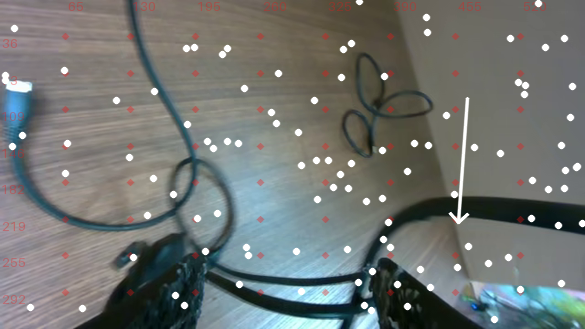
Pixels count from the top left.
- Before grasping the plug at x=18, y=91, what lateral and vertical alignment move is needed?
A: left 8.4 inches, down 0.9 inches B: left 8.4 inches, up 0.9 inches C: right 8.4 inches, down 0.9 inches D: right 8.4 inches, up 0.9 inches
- B
